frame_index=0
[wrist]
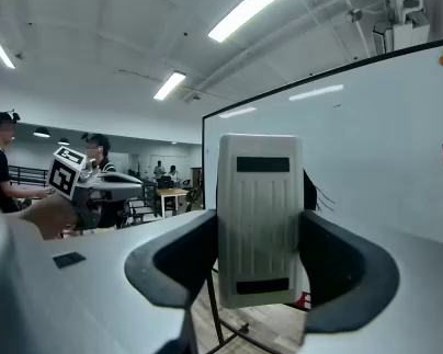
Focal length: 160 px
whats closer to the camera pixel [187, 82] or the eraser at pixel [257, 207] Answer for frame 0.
The eraser at pixel [257, 207]

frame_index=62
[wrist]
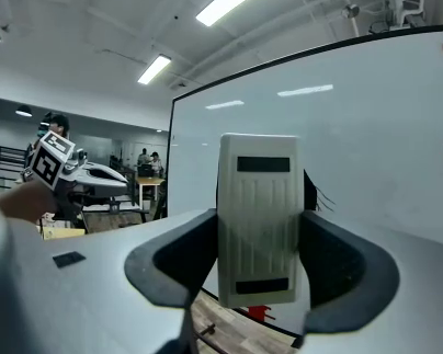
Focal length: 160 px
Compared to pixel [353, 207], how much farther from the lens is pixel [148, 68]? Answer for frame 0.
~299.0 cm

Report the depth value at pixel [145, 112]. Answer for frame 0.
~456.6 cm

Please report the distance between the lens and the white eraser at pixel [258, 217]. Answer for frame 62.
~10.0 cm

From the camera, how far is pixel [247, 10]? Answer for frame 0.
~105.0 cm

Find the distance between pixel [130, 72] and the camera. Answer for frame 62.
~385.7 cm

